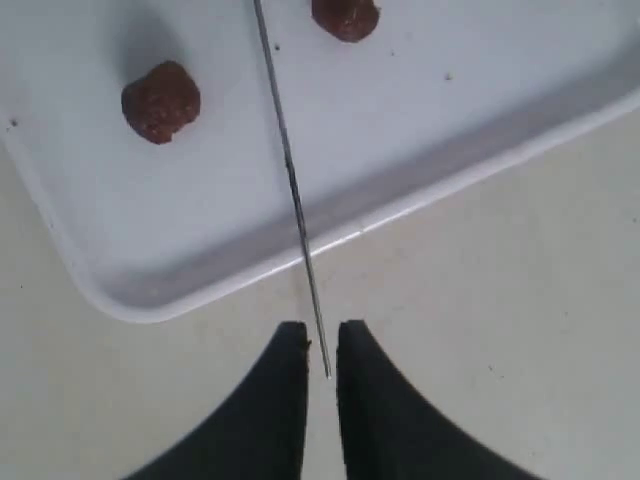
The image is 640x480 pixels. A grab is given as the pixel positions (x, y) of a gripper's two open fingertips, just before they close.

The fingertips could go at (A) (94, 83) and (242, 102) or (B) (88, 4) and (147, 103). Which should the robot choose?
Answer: A

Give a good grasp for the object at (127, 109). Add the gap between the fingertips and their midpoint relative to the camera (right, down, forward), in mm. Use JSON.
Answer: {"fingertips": [[115, 143], [218, 65]], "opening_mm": 52, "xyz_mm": [-60, -46, 196]}

